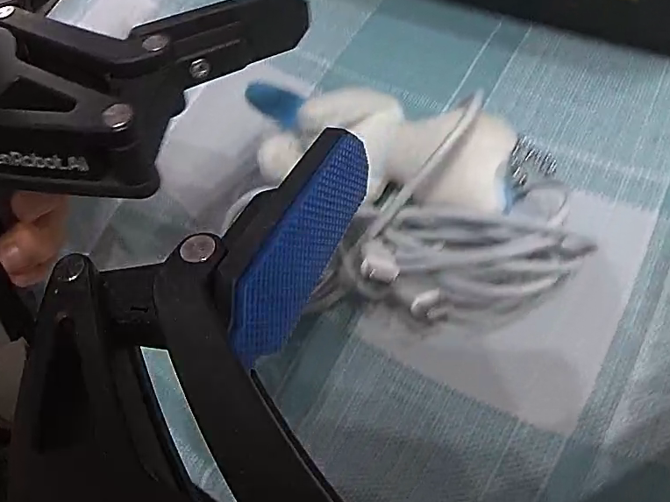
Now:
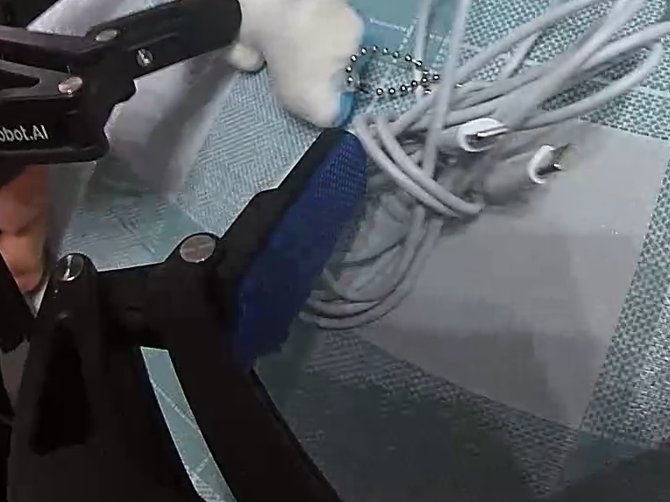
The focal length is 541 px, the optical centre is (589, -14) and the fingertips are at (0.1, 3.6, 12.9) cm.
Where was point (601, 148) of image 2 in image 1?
[599, 216]
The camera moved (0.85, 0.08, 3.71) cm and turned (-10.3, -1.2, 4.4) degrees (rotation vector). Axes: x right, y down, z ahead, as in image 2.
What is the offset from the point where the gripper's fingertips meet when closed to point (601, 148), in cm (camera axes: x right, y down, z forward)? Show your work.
Same point in image 1: (599, 216)
Lens distortion: too large to triangulate
Estimated depth ≈ 13.4 cm
Right of the camera ≈ 0.3 cm
Down from the camera ≈ 4.2 cm
Offset = (right, down, depth) − fingertips = (0.3, 4.2, 13.4) − (0.1, 3.6, 12.9) = (0.2, 0.6, 0.5) cm
Between the fingers? yes
